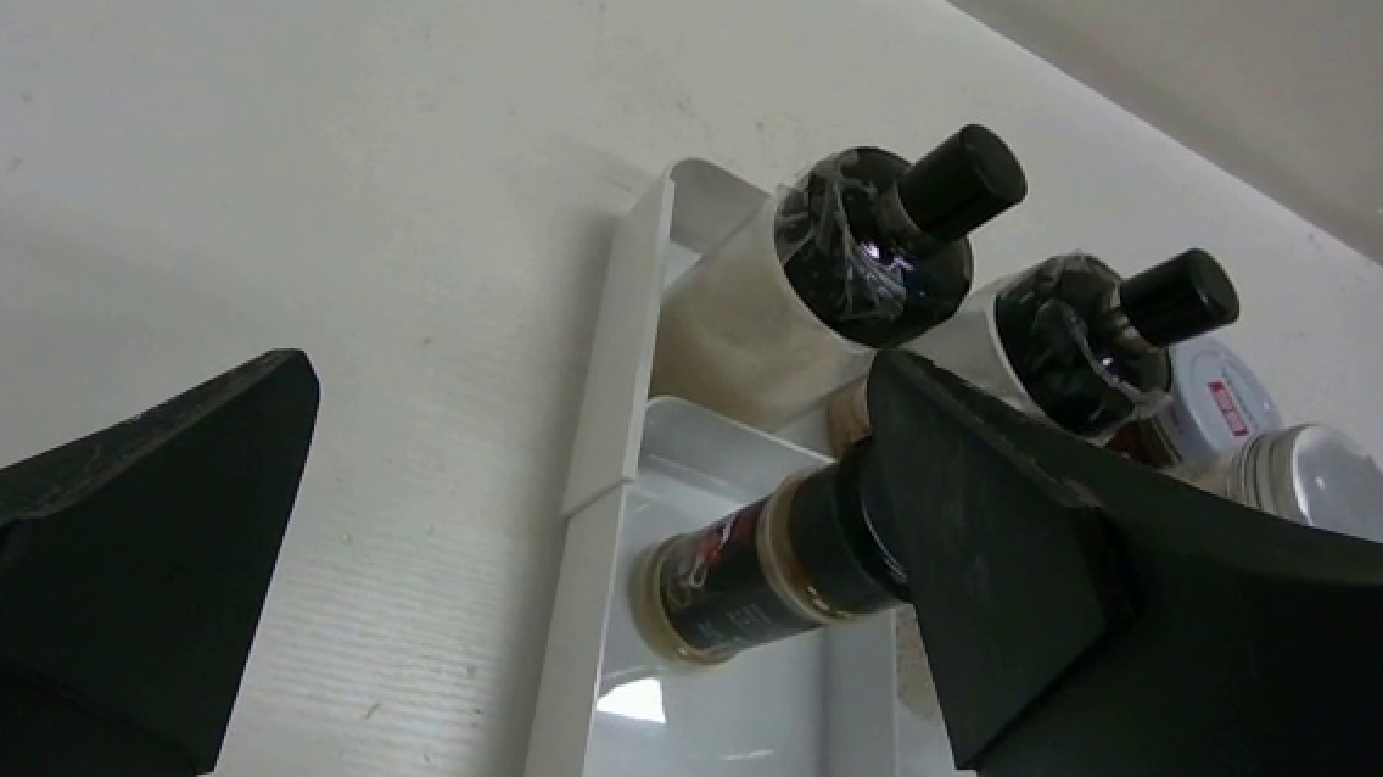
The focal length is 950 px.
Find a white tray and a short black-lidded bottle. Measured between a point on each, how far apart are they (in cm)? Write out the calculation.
White tray: pixel (773, 741), depth ≈ 29.3 cm
Short black-lidded bottle: pixel (1065, 339), depth ≈ 29.2 cm
Offset across the image ≈ 15.4 cm
Depth offset = 29.3 − 29.2 = 0.1 cm
Total distance = √(offset across the image² + depth offset²) = √(15.4² + 0.1²) = 15.4 cm
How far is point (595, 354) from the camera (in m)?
0.331
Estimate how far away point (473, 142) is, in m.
0.361
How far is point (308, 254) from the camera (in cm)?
30.4
